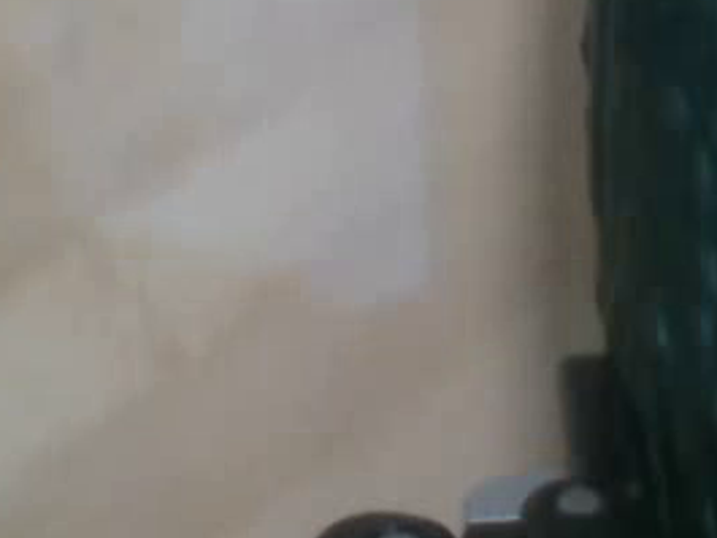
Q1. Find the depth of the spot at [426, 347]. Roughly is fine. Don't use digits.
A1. Two hundred thirty-three millimetres.

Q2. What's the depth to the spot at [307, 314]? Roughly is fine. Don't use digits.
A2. Two hundred thirty-four millimetres.

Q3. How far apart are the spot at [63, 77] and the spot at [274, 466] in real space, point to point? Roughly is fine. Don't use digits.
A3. Sixty-six millimetres.

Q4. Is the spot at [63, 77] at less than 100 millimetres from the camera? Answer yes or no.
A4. No.

